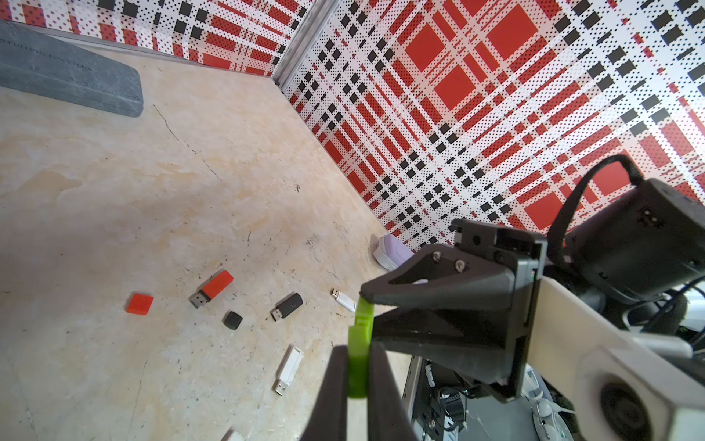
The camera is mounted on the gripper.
**Judge whether the point at 416,93 lies more than 360 mm away from the camera. Write 1 for yes and 0 for no.**
1

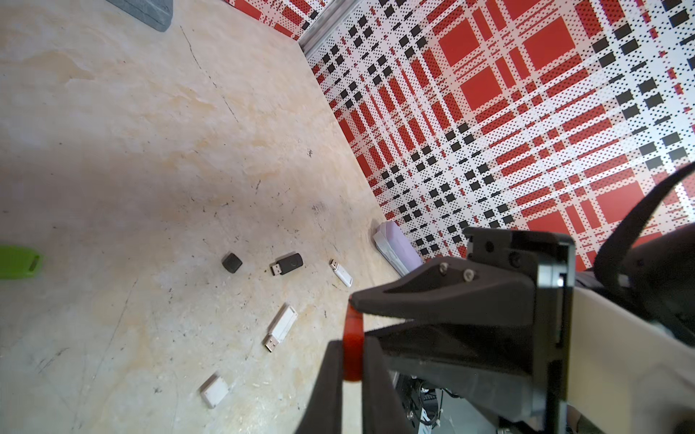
**Judge whether the point at 142,163 lies more than 100 mm away from the camera. Write 1 for yes and 0 for no.**
1

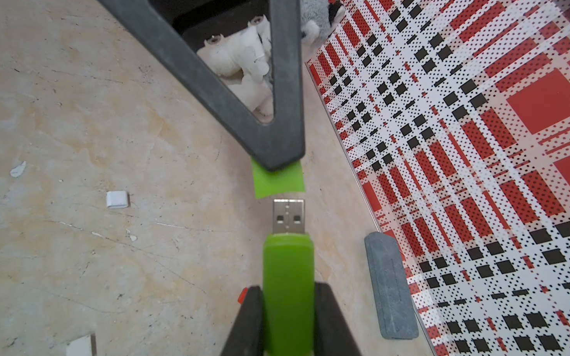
**Judge whether the point at 400,45 lies more than 300 mm away from the camera. Write 1 for yes and 0 for no.**
1

